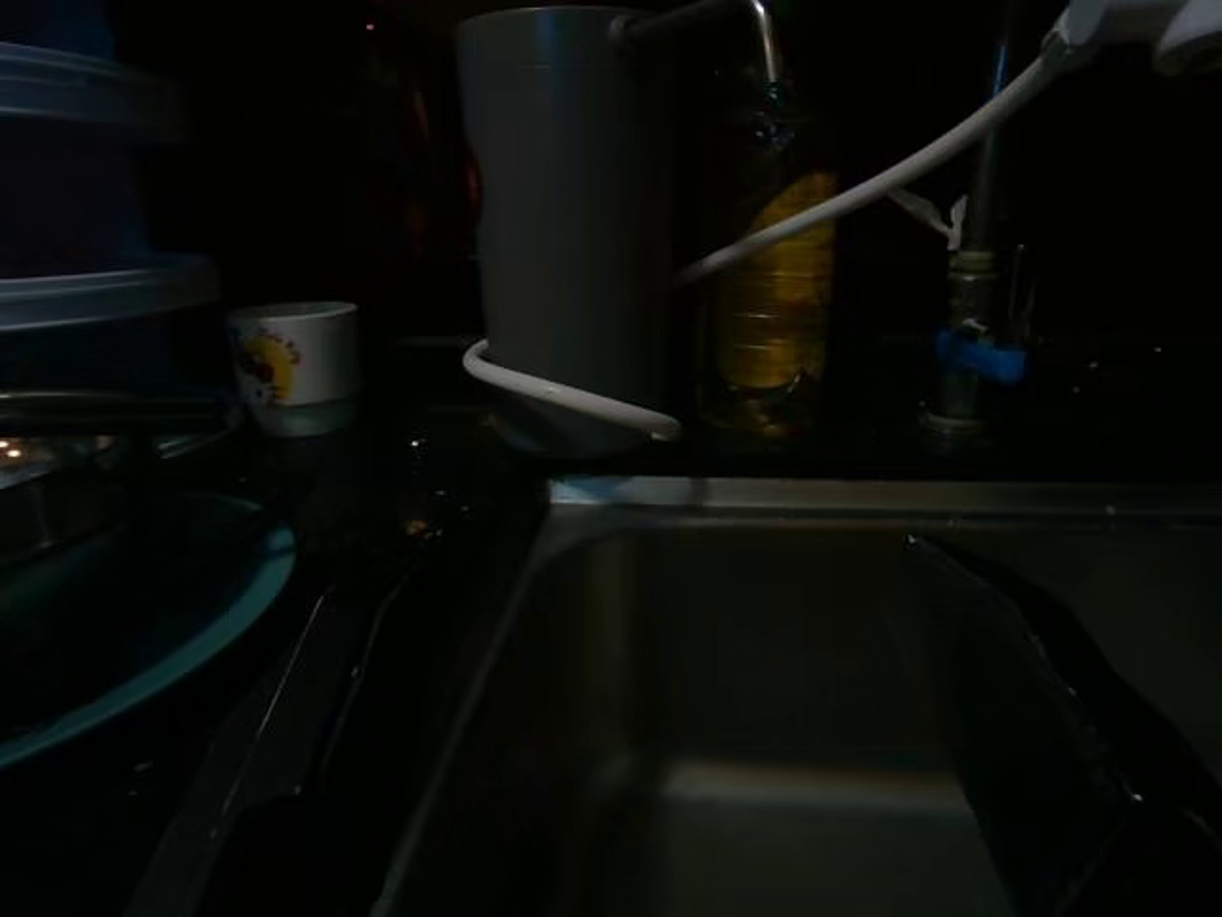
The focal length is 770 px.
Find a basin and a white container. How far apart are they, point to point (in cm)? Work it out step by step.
Basin: at (697, 734), depth ≈ 47.0 cm
White container: at (294, 348), depth ≈ 48.8 cm
Difference across the image ≈ 34.7 cm
Depth difference = 48.8 − 47.0 = 1.8 cm
Total distance = √(difference across the image² + depth difference²) = √(34.7² + 1.8²) = 34.7 cm
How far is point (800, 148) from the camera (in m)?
0.443
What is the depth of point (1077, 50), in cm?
29.3
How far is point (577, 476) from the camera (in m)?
0.464
